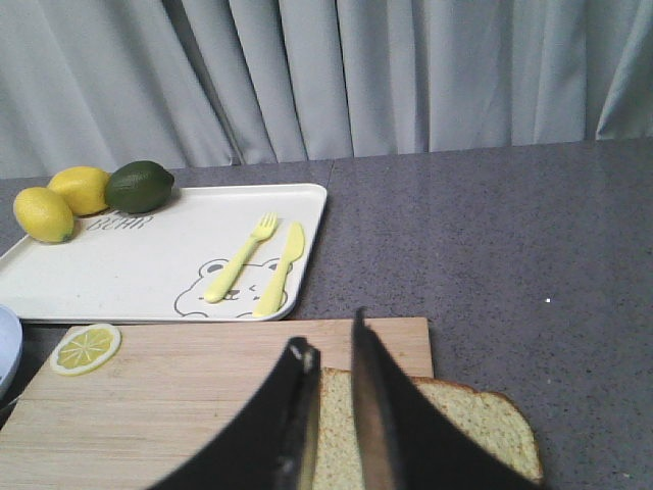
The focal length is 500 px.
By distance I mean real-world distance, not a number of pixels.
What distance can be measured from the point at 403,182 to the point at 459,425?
0.399 meters

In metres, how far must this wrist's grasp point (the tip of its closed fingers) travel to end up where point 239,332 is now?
0.333

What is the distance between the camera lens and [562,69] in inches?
25.69

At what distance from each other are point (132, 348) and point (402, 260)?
0.889 feet

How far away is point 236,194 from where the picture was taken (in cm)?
68.8

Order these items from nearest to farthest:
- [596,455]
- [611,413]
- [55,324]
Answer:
[596,455] → [611,413] → [55,324]

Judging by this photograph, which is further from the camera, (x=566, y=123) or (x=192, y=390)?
(x=566, y=123)

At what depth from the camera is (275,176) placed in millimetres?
736

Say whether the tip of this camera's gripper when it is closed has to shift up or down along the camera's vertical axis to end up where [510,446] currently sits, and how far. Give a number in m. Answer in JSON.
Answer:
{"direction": "down", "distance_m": 0.095}

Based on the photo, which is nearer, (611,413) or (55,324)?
(611,413)

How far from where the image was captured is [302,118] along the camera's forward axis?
0.735m

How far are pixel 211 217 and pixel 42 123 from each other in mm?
360

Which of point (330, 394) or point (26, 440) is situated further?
point (26, 440)

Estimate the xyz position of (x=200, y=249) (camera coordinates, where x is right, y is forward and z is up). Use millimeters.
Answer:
(-142, 582, -19)

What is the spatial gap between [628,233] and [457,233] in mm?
166

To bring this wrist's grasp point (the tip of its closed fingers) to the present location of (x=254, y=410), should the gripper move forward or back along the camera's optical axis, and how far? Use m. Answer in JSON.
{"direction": "back", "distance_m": 0.034}

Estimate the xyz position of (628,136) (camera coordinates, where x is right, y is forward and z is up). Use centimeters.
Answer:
(41.9, 69.6, 13.3)

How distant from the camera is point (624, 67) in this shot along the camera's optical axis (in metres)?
0.648

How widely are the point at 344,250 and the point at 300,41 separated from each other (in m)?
0.302

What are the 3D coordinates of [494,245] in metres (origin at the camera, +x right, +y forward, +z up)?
(0.178, 0.525, -0.013)

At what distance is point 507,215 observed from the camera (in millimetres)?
568

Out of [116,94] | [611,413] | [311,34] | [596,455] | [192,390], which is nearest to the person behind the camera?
[596,455]

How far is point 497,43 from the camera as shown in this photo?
2.121 ft

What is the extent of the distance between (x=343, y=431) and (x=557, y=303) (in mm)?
403

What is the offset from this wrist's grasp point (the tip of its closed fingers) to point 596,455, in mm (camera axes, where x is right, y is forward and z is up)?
(171, 206, -110)

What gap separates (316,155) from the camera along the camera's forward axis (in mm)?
765

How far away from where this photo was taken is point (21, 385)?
43.8cm
